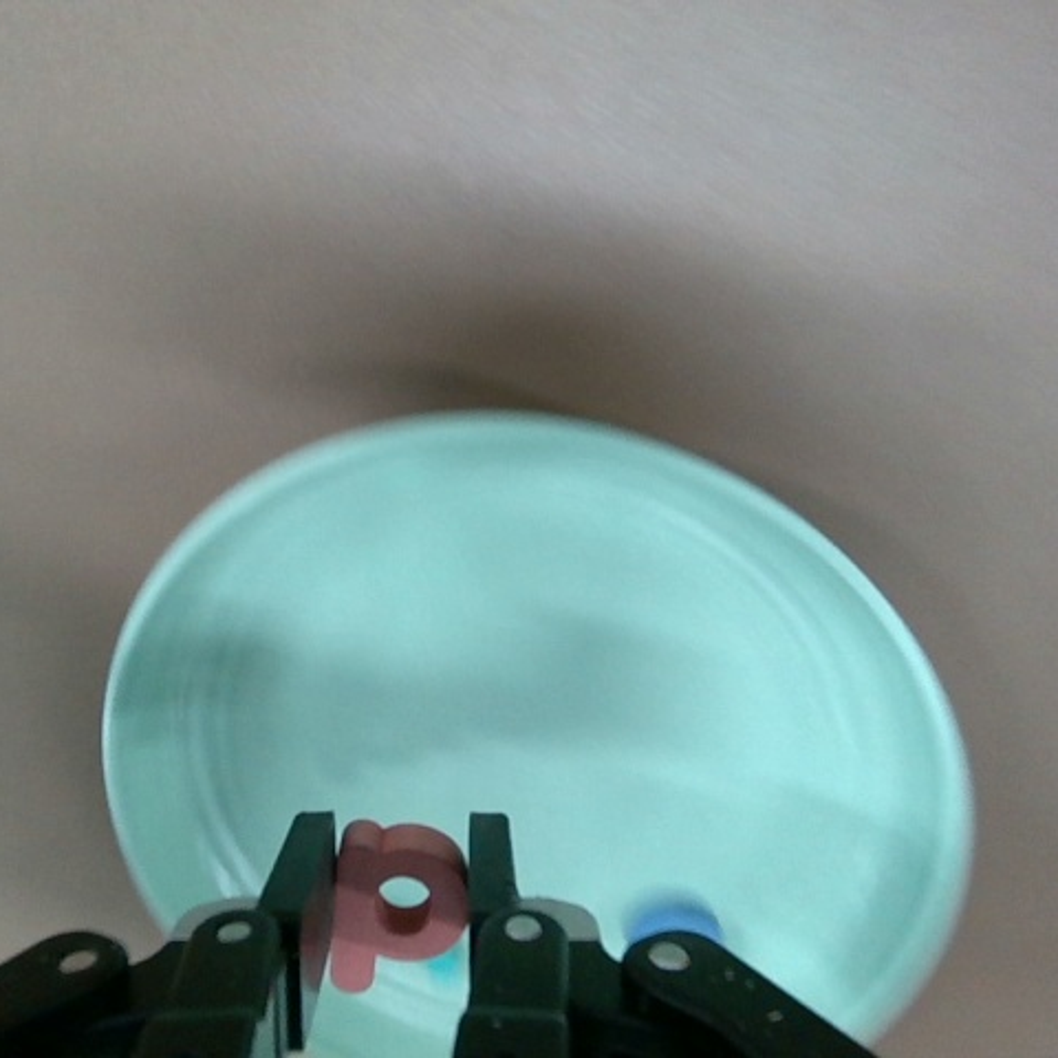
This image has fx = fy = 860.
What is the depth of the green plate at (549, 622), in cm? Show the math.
True size ≈ 18.4 cm
Opposite edges: (124, 632), (966, 770)
Size in the image = √((966 - 124)² + (770 - 632)²) = 853 px
Depth = focal length × true size / size in the image = 860 × 18.4 / 853 = 18.6 cm
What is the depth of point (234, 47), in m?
0.17
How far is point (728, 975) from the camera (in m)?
0.10
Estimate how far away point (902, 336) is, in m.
0.17
